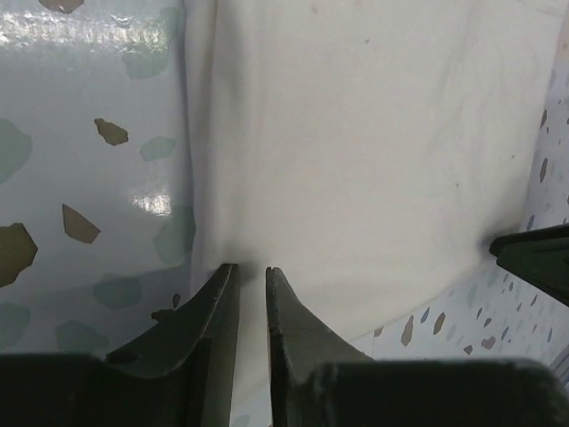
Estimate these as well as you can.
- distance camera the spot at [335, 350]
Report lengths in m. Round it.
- Roughly 0.08 metres.
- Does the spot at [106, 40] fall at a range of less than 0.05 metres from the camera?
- No
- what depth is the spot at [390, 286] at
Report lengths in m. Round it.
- Depth: 0.22 metres.
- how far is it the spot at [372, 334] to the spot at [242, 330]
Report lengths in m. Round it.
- Around 0.10 metres, point to point.
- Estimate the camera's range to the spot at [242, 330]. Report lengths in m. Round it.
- It's roughly 0.16 metres from the lens.
